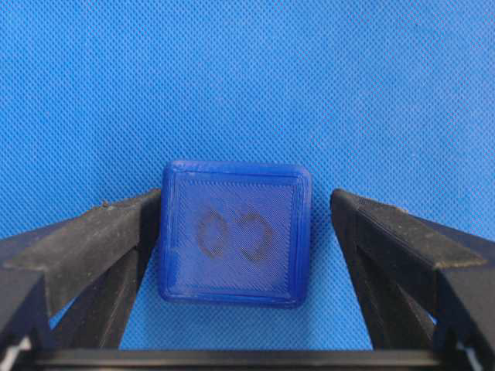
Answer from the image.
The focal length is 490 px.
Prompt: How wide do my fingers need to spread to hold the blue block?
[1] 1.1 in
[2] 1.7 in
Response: 2

